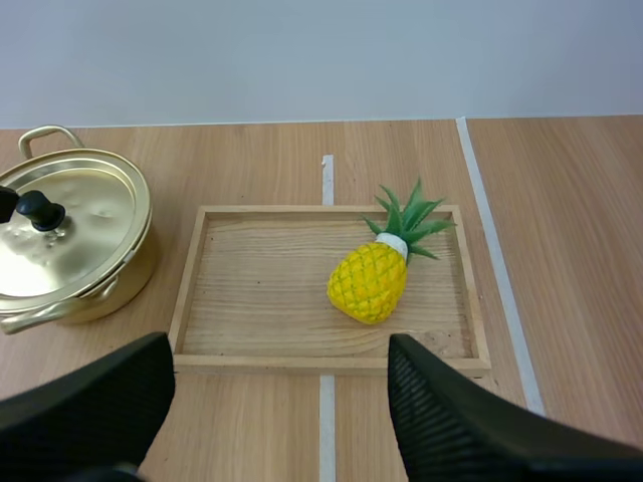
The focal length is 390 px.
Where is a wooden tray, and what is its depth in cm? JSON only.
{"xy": [253, 311], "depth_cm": 34.9}
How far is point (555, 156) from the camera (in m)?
0.441
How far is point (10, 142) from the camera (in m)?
0.492
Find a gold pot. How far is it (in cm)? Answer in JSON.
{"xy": [78, 255], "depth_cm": 31.4}
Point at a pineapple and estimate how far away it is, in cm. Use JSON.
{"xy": [367, 285], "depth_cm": 29.8}
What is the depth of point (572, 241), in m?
0.383
